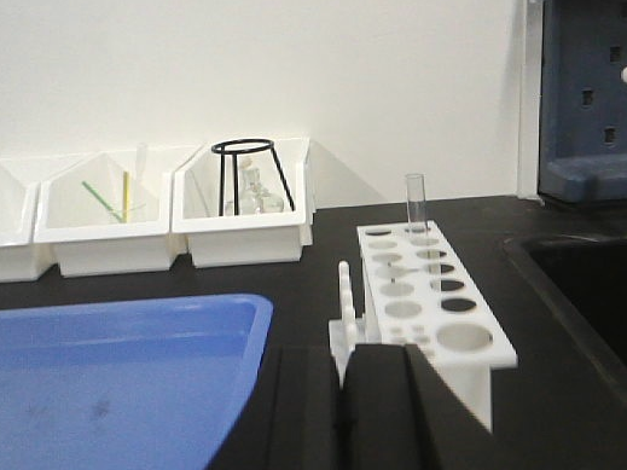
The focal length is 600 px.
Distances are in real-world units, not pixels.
### Tell me the distance between pixel <104, 331> and pixel <307, 191>.
About 284 millimeters.

### Give me the range from the camera to pixel <184, 177>.
About 718 millimeters.

### Compute the depth of pixel <394, 348> in camera coordinates.
About 113 millimeters.

### Find the distance between pixel <561, 267> and the camera.
About 708 millimeters.

### Find the distance between pixel <394, 348> and pixel <621, 305>.
About 707 millimeters.

